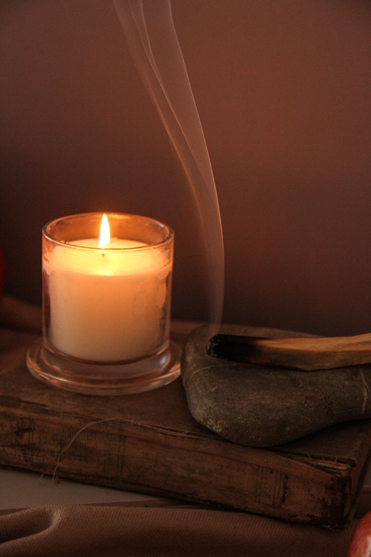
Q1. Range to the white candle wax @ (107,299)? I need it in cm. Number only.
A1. 57.8

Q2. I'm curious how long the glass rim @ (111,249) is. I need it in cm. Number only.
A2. 7.9

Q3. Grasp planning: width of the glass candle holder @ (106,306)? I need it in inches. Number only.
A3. 3.0

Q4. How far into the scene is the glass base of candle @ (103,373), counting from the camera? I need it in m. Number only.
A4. 0.591

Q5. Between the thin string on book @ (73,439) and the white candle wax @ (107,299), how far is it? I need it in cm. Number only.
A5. 8.3

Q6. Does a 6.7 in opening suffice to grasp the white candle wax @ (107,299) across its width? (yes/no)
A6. Yes.

